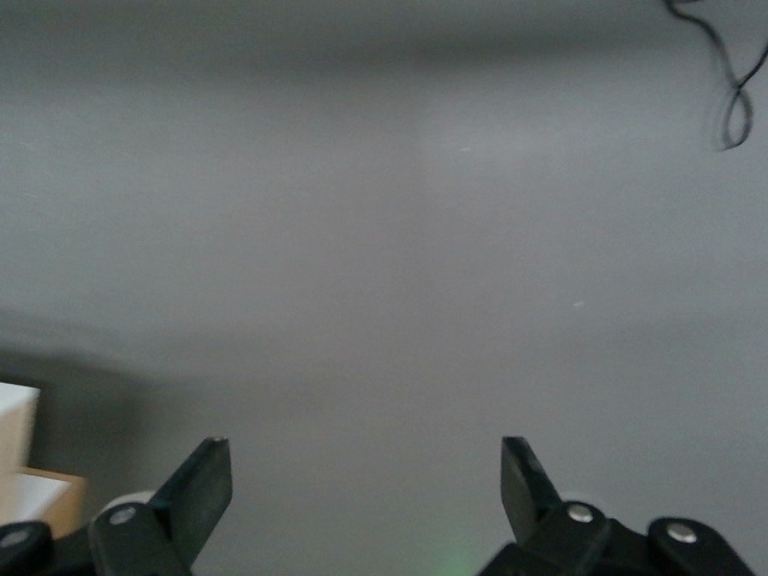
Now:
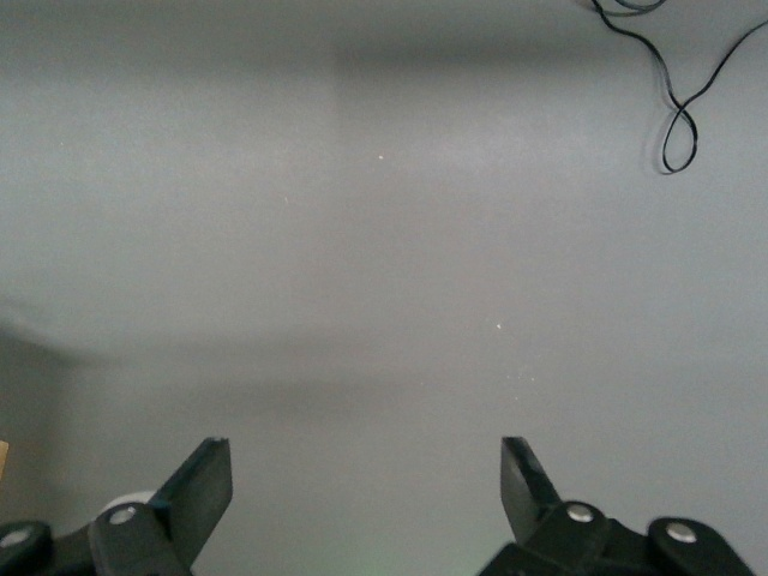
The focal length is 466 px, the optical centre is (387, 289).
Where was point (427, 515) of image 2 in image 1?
hidden
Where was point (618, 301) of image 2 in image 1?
[685, 271]
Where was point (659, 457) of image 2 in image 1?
[723, 411]
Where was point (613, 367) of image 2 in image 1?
[682, 333]
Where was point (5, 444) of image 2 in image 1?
[81, 479]
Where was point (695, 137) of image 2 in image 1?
[751, 113]
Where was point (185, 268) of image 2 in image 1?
[268, 275]
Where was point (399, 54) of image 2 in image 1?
[478, 46]
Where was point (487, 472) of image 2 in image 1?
[572, 444]
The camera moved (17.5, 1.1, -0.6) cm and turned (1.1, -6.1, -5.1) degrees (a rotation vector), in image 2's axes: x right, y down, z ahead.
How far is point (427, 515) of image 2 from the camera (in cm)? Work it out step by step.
In image 1: hidden, so can't triangulate
Depth ≈ 64.5 cm
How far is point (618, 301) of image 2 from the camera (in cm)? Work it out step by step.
In image 1: (685, 271)
Lens distortion: small
With the camera's turn undone = (685, 271) rotated by (-1.1, 6.1, 5.1) degrees = (760, 310)
Disparity in x = 760 - 618 = 142 px
Pixels from centre = 760 - 387 = 373 px
Depth = (focal length * move right - pixels from centre * move ahead) / disparity = (466 * 17.5 - 373 * (-0.6)) / 142 = (8155 - (-223.8)) / 142 = 8378.8 / 142 = 59.0 cm
